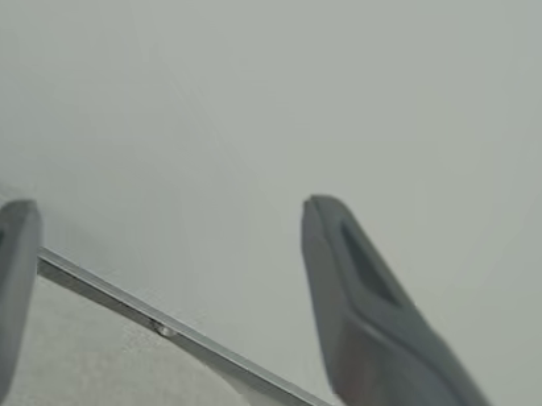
The surface at [344, 244] — depth (cm)? Leave out the unit.
9.5
Depth of the surface at [238, 165] from the viewer (cm)? Leave out the unit.
57.9
Work out how much farther the surface at [350, 164] lies from the camera than the surface at [54, 372] does. [cm] Leave out the unit.
21.6
Estimate the camera's range to the surface at [434, 364]. [cm] Leave out the unit.
8.0
Work out how far the surface at [197, 19] is from the camera's viewpoint. [cm] Leave out the unit.
48.9
At what distance from the camera does the surface at [373, 5] appear (cm)? Leave out the unit.
46.7
Any idea how far the surface at [54, 372] is from the surface at [350, 164] (cm)? Leave out the unit.
30.7
